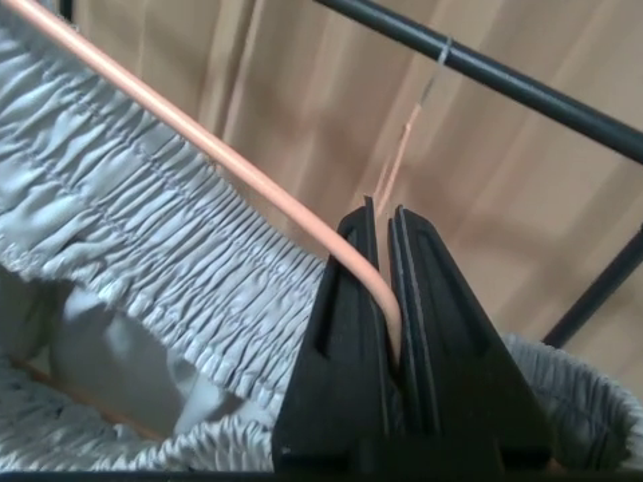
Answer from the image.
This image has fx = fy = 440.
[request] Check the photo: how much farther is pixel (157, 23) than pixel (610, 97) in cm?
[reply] 20.4
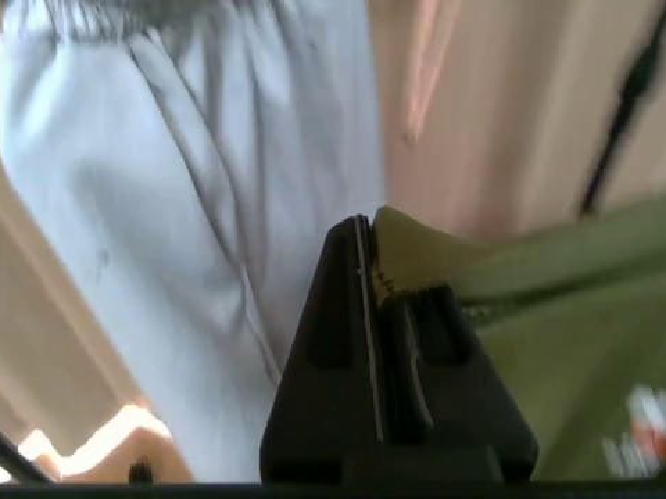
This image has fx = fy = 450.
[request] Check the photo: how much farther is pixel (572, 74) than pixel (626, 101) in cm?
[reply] 12.7
